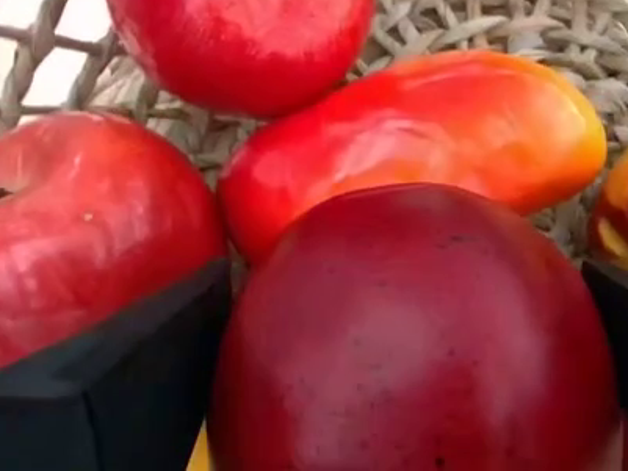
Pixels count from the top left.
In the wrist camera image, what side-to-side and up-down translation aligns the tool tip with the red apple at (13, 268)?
Left by 8.4 cm, up by 0.4 cm.
